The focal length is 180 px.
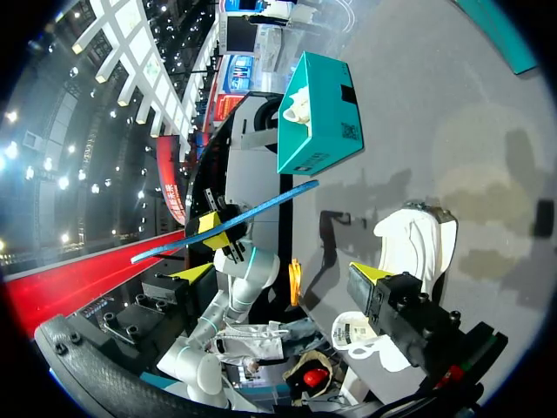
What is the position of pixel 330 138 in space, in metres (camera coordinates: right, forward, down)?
(0.106, 0.386, -0.137)

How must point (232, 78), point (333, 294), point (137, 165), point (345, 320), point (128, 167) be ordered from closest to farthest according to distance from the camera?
point (345, 320), point (333, 294), point (128, 167), point (137, 165), point (232, 78)

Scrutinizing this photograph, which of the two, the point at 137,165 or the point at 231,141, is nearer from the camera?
the point at 231,141

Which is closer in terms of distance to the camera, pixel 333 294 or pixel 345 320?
pixel 345 320

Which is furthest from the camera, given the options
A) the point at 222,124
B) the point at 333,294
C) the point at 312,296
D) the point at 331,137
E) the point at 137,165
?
the point at 137,165

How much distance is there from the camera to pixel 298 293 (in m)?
0.85

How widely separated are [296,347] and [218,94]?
25.281 feet

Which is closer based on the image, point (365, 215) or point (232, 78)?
point (365, 215)

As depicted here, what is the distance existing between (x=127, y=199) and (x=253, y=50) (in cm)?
696.0

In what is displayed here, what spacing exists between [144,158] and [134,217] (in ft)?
6.78

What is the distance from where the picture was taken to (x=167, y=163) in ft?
18.24

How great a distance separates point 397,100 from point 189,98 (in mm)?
8185

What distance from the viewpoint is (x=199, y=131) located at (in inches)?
248.03

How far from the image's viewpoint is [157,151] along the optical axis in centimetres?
539.9

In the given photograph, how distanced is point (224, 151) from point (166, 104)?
5.61m

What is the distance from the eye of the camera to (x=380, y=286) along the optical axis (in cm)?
6.5

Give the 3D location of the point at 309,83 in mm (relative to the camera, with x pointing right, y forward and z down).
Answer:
(66, 384, -287)

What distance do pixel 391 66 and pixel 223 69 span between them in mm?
8071

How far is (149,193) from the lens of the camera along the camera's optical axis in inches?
209.92

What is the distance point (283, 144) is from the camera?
0.74 metres

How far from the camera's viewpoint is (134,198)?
4.65 meters

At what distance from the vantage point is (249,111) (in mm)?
2700

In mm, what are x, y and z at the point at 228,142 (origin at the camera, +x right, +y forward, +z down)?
(-814, 2604, -874)
